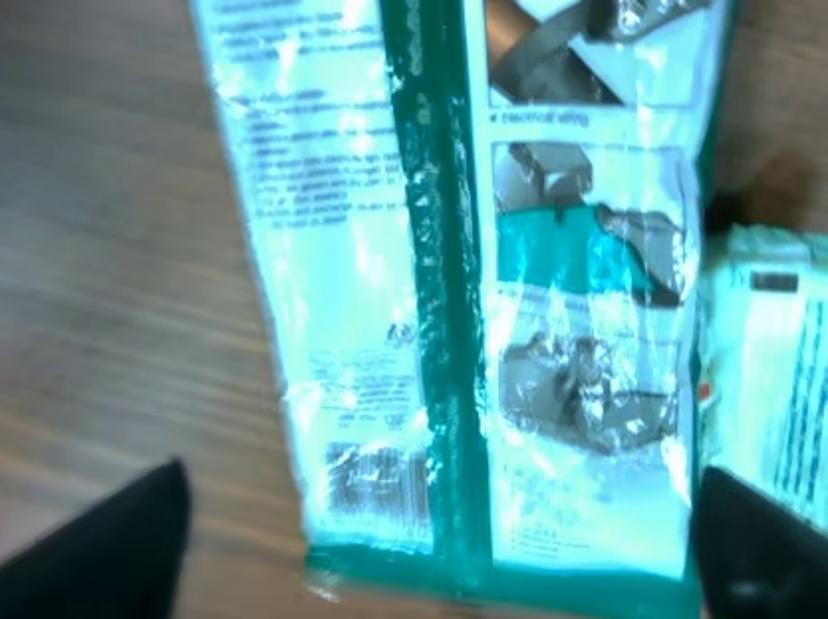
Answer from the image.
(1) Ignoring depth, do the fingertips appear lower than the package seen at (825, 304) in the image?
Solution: Yes.
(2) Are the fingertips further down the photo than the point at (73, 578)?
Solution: No.
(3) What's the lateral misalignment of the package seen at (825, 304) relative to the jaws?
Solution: 9.2 cm to the right.
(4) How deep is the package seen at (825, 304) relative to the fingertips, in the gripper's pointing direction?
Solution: 6.4 cm.
